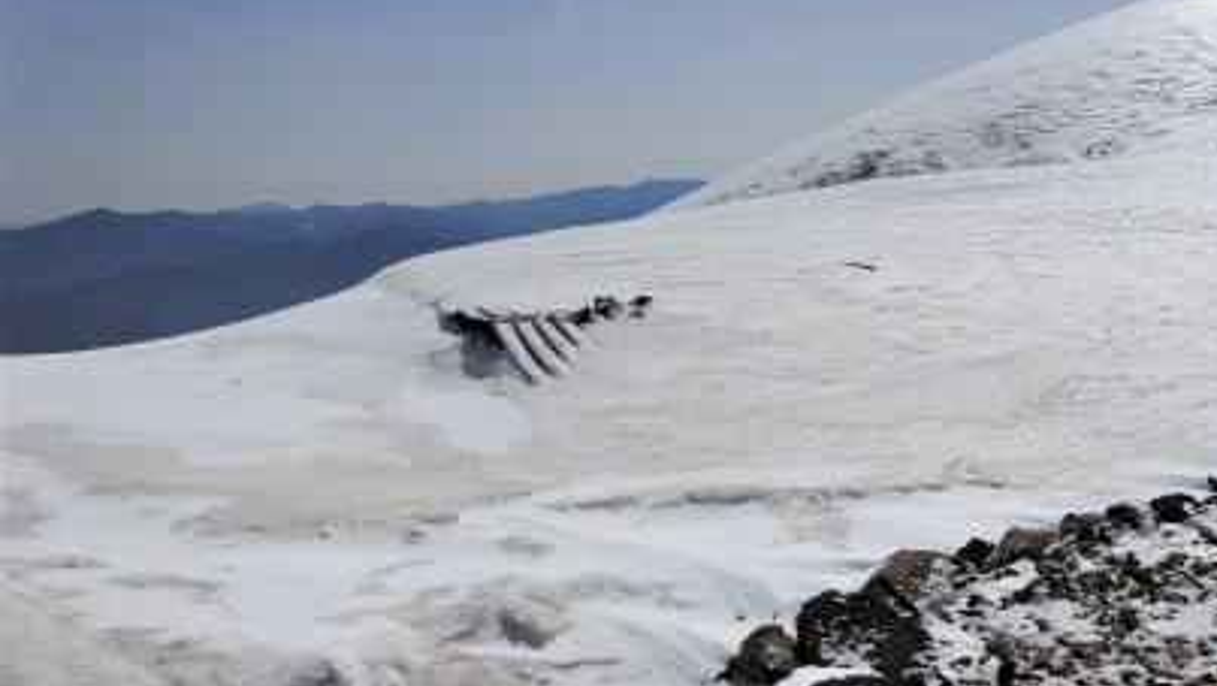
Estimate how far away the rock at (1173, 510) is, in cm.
672.7
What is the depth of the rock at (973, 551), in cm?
633.6
